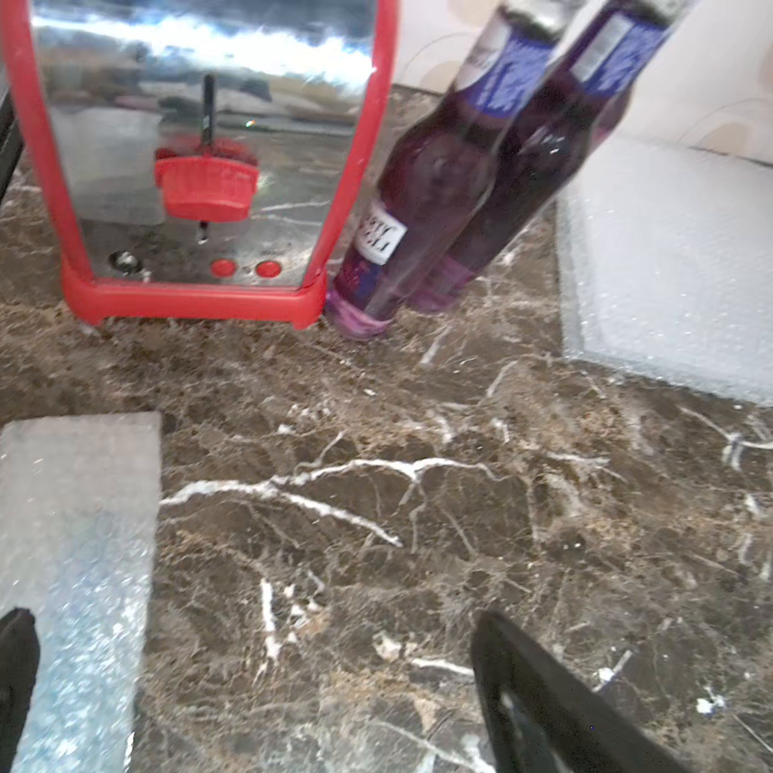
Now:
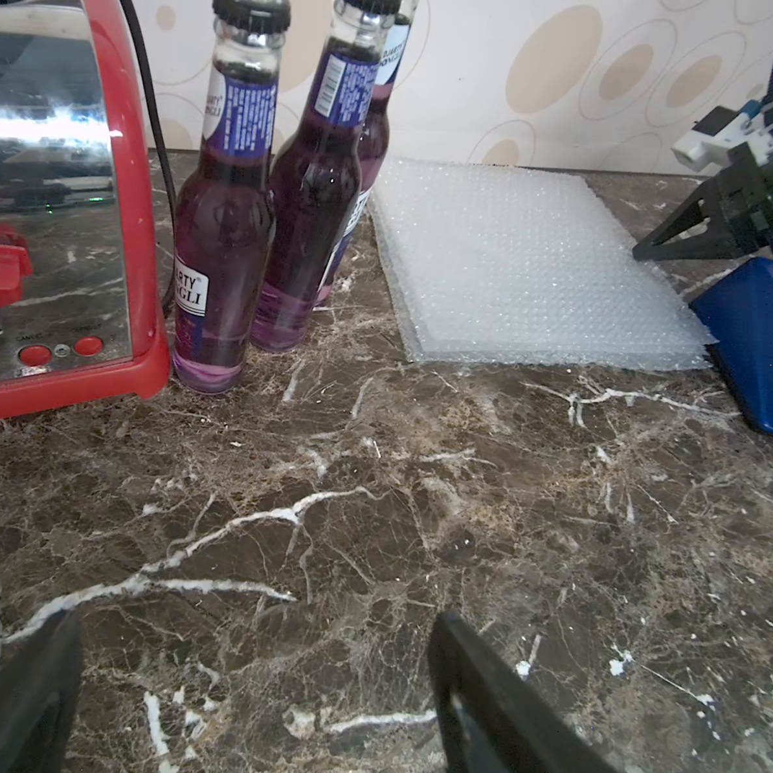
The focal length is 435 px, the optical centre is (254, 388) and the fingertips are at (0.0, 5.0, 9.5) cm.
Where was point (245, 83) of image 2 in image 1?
[529, 39]
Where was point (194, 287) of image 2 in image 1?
[385, 235]
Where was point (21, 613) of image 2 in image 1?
[171, 484]
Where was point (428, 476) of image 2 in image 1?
[552, 472]
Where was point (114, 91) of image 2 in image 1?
[383, 27]
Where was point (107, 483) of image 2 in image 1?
[251, 396]
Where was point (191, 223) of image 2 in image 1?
[406, 171]
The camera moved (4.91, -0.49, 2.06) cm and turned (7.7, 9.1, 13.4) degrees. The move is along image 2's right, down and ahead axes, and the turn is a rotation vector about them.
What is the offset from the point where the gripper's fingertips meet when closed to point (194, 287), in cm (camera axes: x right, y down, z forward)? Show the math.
In image 1: (385, 235)
Lens distortion: small
Without the rotation = (385, 235) rotated by (-7.7, -9.1, -13.4) degrees = (280, 285)
Shift in x = 280 - 194 = 86 px
Pixels from centre = 280 - 254 = 26 px
Depth = (focal length * move right - pixels from centre * move ahead) / shift = (435 * 4.91 - 26 * 2.06) / 86 = (2135.85 - 53.56) / 86 = 2082.29 / 86 = 24.2 cm
Right of the camera ~ -3.4 cm
Down from the camera ~ -5.3 cm
Offset = (right, down, depth) - fingertips = (-3.4, -5.3, 24.2) - (0.0, 5.0, 9.5) = (-3.4, -10.3, 14.7) cm
Between the fingers? no
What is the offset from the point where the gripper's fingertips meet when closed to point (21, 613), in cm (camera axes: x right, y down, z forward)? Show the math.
In image 1: (171, 484)
Lens distortion: small
Without the rotation = (171, 484) rotated by (-7.7, -9.1, -13.4) degrees = (126, 579)
Shift in x = 126 - 21 = 105 px
Pixels from centre = 126 - 254 = -128 px
Depth = (focal length * move right - pixels from centre * move ahead) / shift = (435 * 4.91 - (-128) * 2.06) / 105 = (2135.85 - (-263.68)) / 105 = 2399.53 / 105 = 22.9 cm
Right of the camera ~ -12.3 cm
Down from the camera ~ 11.1 cm
Offset = (right, down, depth) - fingertips = (-12.3, 11.1, 22.9) - (0.0, 5.0, 9.5) = (-12.3, 6.1, 13.4) cm
Between the fingers? no
